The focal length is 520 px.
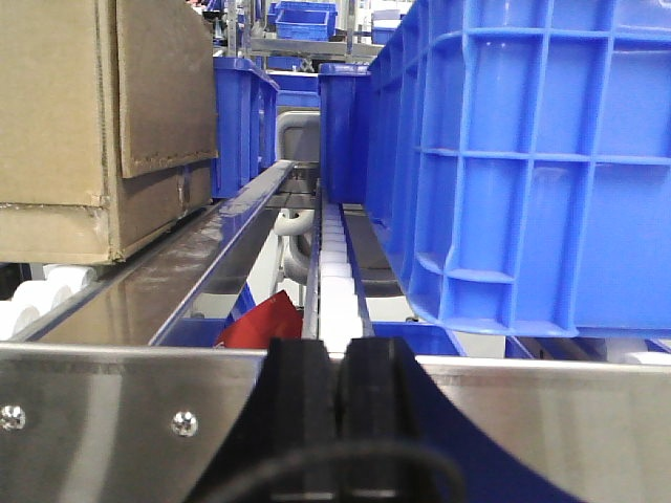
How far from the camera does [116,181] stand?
0.337 m

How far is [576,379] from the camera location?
0.626ft

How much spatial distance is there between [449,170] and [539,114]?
0.045 meters

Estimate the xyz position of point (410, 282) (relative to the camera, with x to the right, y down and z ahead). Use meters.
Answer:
(0.041, 0.027, 0.282)

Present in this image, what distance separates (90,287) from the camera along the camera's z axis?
0.296m

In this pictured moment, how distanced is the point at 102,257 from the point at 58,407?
16.6 centimetres

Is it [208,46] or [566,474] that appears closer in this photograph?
[566,474]

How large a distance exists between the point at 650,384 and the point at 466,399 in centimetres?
6.8

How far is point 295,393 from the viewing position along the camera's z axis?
0.091m

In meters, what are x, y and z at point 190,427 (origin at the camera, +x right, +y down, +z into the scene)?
(-0.052, 0.069, 0.186)

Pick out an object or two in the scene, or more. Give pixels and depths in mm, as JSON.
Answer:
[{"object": "white rollers", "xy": [333, 263], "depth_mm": 370}, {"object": "blue crate", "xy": [524, 157], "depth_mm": 226}]

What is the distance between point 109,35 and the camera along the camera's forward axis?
12.58 inches

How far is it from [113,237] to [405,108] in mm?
206

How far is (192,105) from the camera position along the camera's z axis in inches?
20.08

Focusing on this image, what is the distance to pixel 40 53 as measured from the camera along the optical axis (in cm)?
30.5

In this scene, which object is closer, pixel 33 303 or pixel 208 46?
pixel 33 303

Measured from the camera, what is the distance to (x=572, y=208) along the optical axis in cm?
23.4

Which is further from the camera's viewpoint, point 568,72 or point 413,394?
point 568,72
